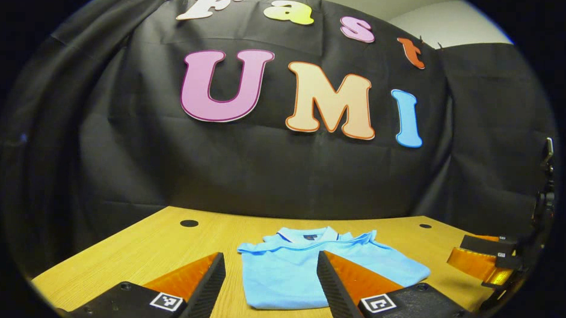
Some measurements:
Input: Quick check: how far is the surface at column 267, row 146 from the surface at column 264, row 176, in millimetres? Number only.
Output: 105
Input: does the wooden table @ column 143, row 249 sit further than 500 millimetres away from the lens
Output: Nope.
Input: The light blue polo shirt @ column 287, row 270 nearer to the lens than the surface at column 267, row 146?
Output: Yep.
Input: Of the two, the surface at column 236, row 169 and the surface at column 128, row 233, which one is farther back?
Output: surface at column 236, row 169
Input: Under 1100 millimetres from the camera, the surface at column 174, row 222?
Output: Yep.
